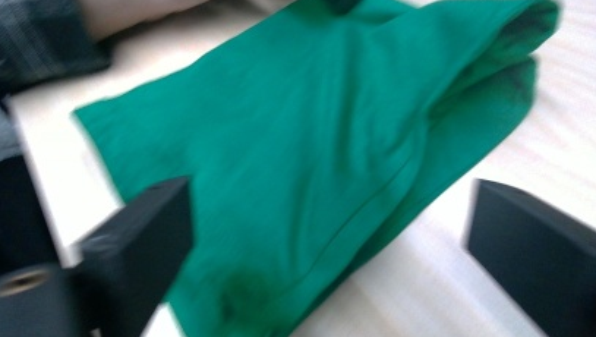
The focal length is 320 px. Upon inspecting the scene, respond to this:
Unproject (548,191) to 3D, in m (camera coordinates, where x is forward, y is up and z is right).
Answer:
(0.154, -0.011, 0.122)

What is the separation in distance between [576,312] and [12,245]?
0.346 meters

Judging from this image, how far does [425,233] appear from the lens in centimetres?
14.8

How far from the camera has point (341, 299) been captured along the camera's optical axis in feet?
0.447

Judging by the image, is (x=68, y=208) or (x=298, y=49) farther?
(x=298, y=49)

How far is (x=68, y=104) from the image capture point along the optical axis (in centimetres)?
22.3

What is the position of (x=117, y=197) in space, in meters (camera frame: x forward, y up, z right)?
(0.168, -0.015, -0.095)

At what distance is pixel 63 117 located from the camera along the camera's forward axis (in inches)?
8.48

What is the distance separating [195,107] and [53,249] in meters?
0.181

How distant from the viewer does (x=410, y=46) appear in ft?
0.649

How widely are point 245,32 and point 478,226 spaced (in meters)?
0.206

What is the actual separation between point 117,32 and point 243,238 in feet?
0.752

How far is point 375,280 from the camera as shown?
139 mm

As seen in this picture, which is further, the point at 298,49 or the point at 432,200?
the point at 298,49

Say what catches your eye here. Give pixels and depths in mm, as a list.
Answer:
- cloth [318, 136]: 175 mm
- plaid sleeve [32, 35]: 206 mm

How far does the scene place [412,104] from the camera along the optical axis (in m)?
0.180

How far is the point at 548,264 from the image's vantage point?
0.221 feet

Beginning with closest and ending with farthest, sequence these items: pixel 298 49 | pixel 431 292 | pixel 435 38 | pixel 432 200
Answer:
pixel 431 292 → pixel 432 200 → pixel 435 38 → pixel 298 49
